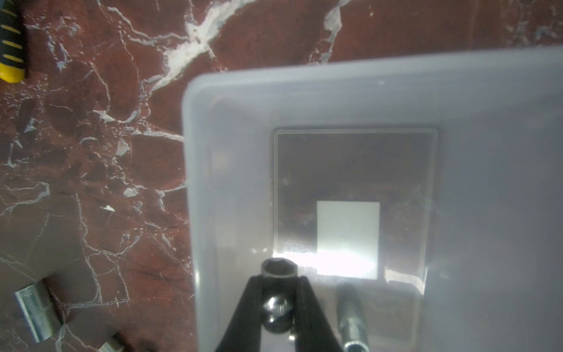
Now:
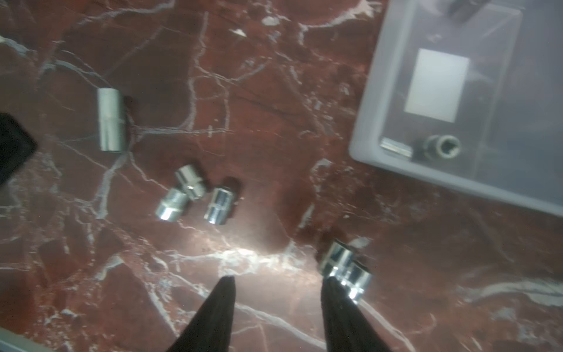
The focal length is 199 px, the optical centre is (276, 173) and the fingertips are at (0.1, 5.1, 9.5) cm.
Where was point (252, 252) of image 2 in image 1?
out of view
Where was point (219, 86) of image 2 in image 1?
[110, 262]
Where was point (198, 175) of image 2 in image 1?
[117, 348]
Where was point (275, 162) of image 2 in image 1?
[177, 325]
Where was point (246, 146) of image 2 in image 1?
[149, 312]
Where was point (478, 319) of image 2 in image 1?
out of view
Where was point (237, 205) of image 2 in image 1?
out of view
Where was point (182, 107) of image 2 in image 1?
[89, 283]
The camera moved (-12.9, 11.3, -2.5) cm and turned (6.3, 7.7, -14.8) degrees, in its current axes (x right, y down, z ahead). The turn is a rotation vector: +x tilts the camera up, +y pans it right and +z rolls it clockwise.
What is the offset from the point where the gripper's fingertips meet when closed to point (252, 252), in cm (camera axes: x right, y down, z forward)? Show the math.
Same point in image 1: out of view, so can't triangulate
Depth by eye ≈ 16.3 cm
Right of the camera ≈ -2.0 cm
Down from the camera ≈ 6.0 cm
Offset = (right, down, depth) − fingertips = (-2.0, 6.0, 16.3) − (0.1, 5.1, 9.5) = (-2.1, 0.9, 6.8) cm
Is that point where the fingertips would close? no
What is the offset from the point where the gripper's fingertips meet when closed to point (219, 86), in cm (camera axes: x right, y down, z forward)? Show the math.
Same point in image 1: (110, 262)
Lens distortion: small
With the camera's turn undone = (110, 262) rotated by (-6.3, -7.7, 14.8) degrees = (23, 246)
Disparity in x = 23 − 219 = -196 px
Pixels from centre = 23 − 276 = -253 px
Depth = (focal length × move right − pixels from centre × move ahead) / disparity = (199 × (-12.9) − (-253) × (-2.5)) / (-196) = (-2567.1 − 632.5) / (-196) = -3199.6 / (-196) = 16.3 cm
Right of the camera ≈ -4.7 cm
Down from the camera ≈ -6.6 cm
Offset = (right, down, depth) − fingertips = (-4.7, -6.6, 16.3) − (0.1, 5.1, 9.5) = (-4.8, -11.7, 6.8) cm
Is that point where the fingertips would close? no
